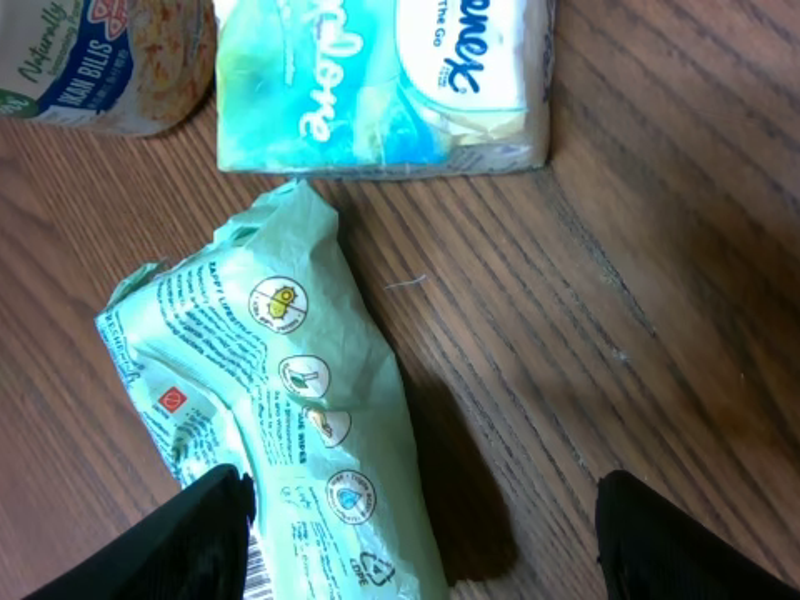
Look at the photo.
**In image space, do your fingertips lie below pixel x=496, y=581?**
No.

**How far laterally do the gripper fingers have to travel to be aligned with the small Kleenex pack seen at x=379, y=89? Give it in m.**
Left by 0.011 m.

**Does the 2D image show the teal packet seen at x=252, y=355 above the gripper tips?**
Yes.

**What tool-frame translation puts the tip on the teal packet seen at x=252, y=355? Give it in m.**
Left by 0.044 m, up by 0.004 m, forward by 0.041 m.

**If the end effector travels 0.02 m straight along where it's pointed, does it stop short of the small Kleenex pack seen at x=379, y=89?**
Yes.

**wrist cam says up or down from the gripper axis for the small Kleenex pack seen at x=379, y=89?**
Up.

